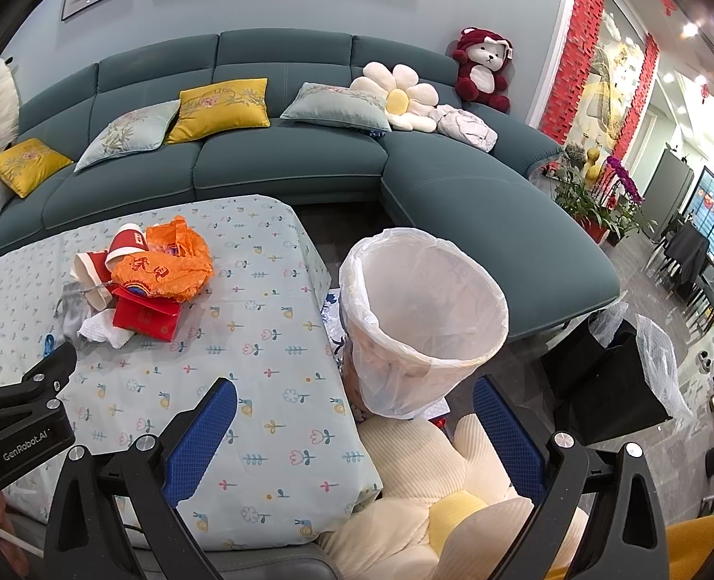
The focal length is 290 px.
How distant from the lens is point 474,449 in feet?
1.27

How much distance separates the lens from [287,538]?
18.8 centimetres

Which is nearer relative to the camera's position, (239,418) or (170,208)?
(239,418)

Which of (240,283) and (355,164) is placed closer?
(240,283)

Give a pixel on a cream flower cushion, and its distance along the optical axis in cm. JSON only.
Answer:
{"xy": [430, 515], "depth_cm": 29.4}

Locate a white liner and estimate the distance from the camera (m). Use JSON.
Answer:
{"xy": [423, 312], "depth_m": 0.565}

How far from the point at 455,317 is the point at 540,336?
0.79m

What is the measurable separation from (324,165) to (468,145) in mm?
801

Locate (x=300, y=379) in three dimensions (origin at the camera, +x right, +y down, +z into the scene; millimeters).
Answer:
(-62, 98, 304)

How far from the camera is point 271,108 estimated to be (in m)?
1.15

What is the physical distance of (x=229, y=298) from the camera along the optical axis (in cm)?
36.7

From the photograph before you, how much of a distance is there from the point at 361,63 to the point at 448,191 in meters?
1.08

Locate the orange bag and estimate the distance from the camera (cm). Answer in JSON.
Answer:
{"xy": [167, 270], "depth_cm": 32.0}

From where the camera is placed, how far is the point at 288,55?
3.641ft

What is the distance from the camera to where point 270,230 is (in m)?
0.48

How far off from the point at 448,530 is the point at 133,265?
1.722 ft

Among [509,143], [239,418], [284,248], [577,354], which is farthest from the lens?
[509,143]

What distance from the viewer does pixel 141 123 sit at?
0.77 meters

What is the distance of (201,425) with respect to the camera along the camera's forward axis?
7.7 centimetres

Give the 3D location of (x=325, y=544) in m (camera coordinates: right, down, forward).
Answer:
(-0.038, 0.303, 0.248)
